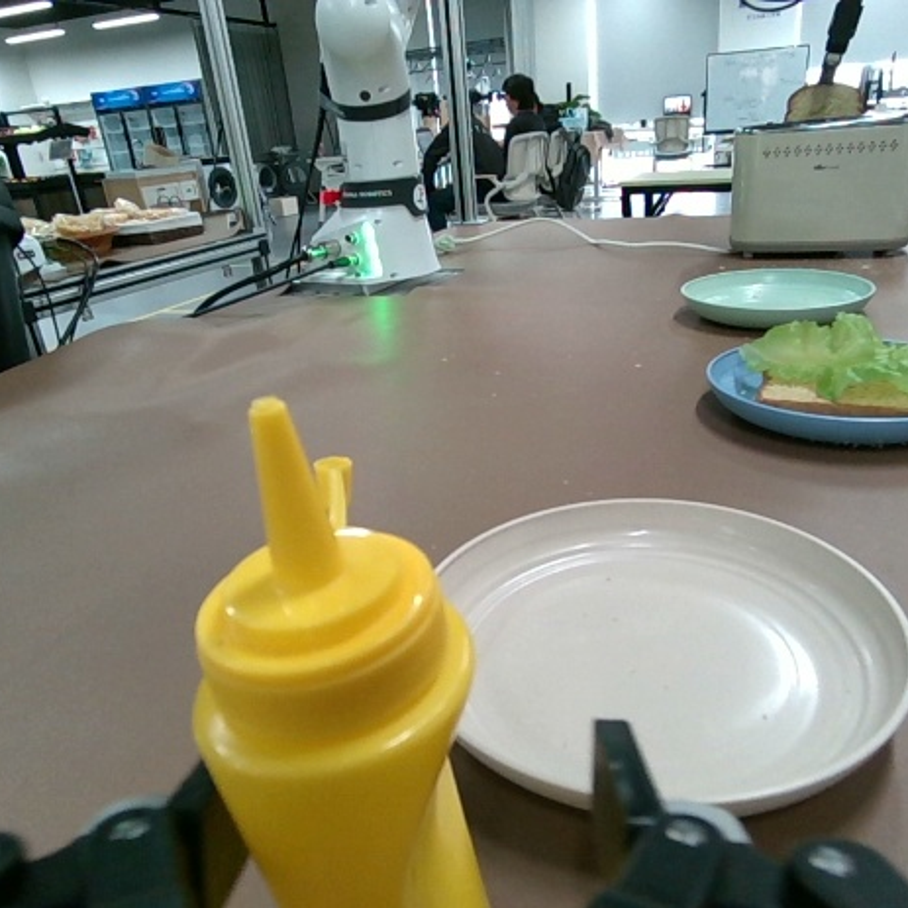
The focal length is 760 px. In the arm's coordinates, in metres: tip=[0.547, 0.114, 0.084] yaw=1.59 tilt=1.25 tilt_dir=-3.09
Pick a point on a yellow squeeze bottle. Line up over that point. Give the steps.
Yellow squeeze bottle: pixel (346, 728)
Going straight down, the gripper lands: below the picture
Gap right in the picture ≈ -0.004 m
Gap up in the picture ≈ -0.042 m (measured parallel to the ground, though from here the point appears above the landing spot)
Picture right, in the arm's axes = (cos(yaw), sin(yaw)) = (cos(1.59), sin(1.59)) = (-0.019, 1.000)
Picture up, in the arm's axes = (-sin(yaw), cos(yaw)) = (-1.000, -0.019)
Move = gap right × picture right + gap up × picture up = -0.004 × (-0.019, 1.000) + (-0.042) × (-1.000, -0.019) = (0.042, -0.003) m
Goal = tip + move = (0.547, 0.114) + (0.042, -0.003) = (0.589, 0.111) m
Distance to move = √(0.042² + (-0.003)²) = 0.042 m
Lined up to begin with (within 0.02 m)? 0.042 ≥ 0.02, so no
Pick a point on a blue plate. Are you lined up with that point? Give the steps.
Blue plate: pixel (854, 428)
Going straight down, the gripper lands: below the picture
Gap right in the picture ≈ 0.243 m
Gap up in the picture ≈ 0.321 m
Picture right, in the arm's axes = (cos(yaw), sin(yaw)) = (cos(1.59), sin(1.59)) = (-0.019, 1.000)
Picture up, in the arm's axes = (-sin(yaw), cos(yaw)) = (-1.000, -0.019)
Move = gap right × picture right + gap up × picture up = 0.243 × (-0.019, 1.000) + 0.321 × (-1.000, -0.019) = (-0.326, 0.237) m
Goal = tip + move = (0.547, 0.114) + (-0.326, 0.237) = (0.221, 0.351) m
Distance to move = √((-0.326)² + 0.237²) = 0.403 m
Lined up (within 0.02 m)? 0.403 ≥ 0.02, so no
